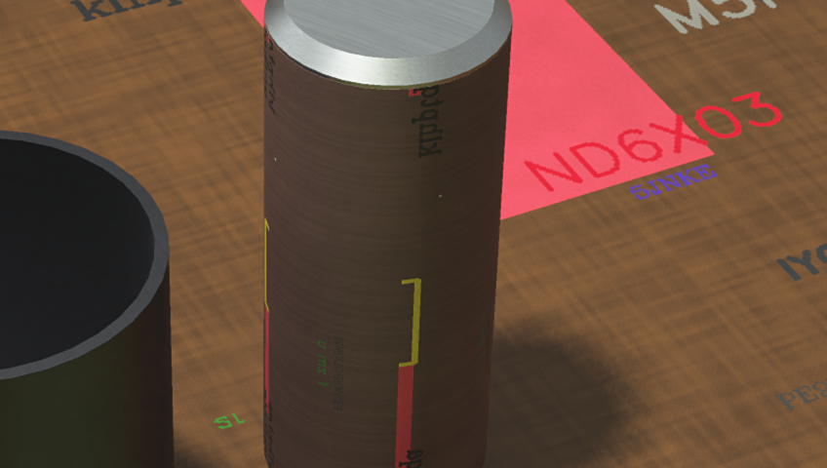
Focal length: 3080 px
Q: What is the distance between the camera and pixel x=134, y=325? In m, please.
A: 0.625
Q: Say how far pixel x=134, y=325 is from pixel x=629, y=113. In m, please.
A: 0.260
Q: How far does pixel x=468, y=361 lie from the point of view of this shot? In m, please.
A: 0.696
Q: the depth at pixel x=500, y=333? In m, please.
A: 0.776
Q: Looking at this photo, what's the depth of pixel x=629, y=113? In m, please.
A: 0.851
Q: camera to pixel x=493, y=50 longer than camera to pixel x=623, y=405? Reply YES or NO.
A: NO
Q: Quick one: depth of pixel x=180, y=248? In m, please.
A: 0.799
